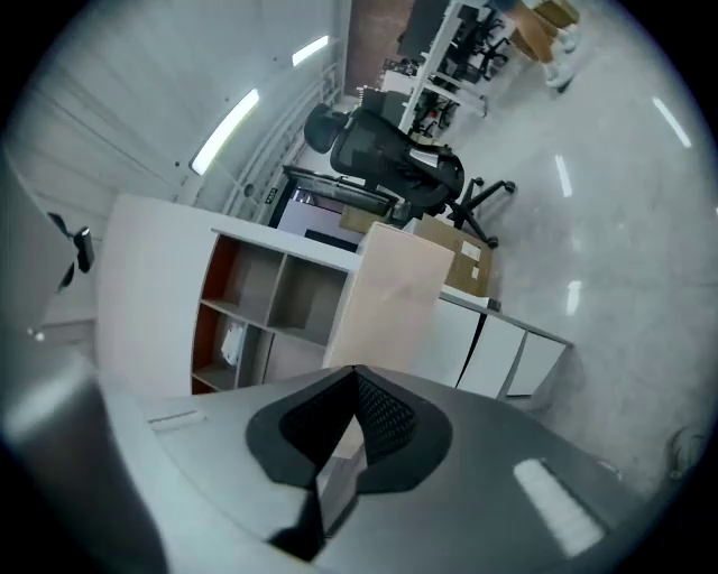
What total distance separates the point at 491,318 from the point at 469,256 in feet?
2.291

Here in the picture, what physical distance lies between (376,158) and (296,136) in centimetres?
354.1

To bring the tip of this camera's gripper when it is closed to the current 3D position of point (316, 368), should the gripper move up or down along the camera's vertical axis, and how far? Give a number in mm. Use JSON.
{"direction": "down", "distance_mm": 286}

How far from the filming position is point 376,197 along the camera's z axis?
285.1cm

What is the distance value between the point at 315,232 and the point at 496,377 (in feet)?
12.783

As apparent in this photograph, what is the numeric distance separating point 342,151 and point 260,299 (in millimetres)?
764

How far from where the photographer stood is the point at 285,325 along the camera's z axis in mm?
582

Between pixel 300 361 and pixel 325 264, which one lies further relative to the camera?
pixel 300 361

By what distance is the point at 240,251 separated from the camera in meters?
0.611

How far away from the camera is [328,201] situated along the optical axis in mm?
3614

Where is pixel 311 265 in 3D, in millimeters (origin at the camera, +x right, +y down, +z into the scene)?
(-180, -70, 631)

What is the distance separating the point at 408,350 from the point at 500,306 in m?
0.881

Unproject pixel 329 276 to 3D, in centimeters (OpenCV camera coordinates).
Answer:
(-11.2, -2.7, 64.1)

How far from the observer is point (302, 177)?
281.7 centimetres

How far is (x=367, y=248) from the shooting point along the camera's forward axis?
10.1cm

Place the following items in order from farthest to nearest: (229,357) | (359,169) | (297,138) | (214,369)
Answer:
(297,138), (359,169), (214,369), (229,357)

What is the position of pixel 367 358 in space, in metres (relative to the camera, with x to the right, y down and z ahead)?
(0.006, 0.055, 0.117)

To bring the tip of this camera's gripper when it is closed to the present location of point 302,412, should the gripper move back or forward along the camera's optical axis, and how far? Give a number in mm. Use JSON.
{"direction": "back", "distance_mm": 48}

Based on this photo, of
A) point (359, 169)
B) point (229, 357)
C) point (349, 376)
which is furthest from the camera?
point (359, 169)

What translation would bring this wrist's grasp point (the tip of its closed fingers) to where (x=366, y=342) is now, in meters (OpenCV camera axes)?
(0.012, -0.011, 0.009)

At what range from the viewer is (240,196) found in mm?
2106

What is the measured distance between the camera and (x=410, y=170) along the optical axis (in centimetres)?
79.4

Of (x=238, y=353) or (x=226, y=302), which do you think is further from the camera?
(x=226, y=302)

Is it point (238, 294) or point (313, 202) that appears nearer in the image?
point (238, 294)

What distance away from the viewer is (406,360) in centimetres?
11.8

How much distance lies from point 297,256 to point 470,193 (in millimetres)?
1287

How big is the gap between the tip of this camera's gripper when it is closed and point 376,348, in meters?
0.023
